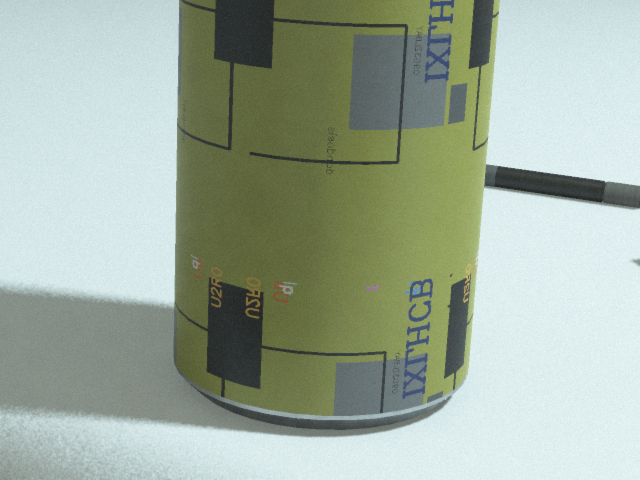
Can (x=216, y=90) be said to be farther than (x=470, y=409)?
No

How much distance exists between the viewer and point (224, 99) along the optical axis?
26.5cm

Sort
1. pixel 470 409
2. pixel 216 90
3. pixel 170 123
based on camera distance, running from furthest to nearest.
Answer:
pixel 170 123
pixel 470 409
pixel 216 90

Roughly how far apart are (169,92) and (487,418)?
1.150 feet

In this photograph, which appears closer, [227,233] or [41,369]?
[227,233]

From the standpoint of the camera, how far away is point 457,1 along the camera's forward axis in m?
0.259

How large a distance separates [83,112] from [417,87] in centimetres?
32.4

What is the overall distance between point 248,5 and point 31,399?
97 millimetres

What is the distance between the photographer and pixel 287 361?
0.273 metres

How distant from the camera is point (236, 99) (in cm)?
26.3

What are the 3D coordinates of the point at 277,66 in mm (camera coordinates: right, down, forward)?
(-8, -33, 257)

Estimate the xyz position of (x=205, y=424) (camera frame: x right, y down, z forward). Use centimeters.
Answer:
(-2.4, 3.8, 28.1)

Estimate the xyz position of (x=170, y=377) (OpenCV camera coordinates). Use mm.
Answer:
(-33, 31, 303)

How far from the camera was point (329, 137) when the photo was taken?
0.259 meters

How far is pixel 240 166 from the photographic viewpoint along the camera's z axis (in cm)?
26.6

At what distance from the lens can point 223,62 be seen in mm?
263

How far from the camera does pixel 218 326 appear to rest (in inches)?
10.96

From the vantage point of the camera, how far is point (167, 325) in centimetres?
33.4

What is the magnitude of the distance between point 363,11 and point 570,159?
0.930 ft

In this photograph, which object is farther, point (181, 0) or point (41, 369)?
point (41, 369)

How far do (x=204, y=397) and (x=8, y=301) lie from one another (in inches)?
3.00

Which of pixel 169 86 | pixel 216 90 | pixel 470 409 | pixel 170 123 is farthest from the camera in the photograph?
pixel 169 86
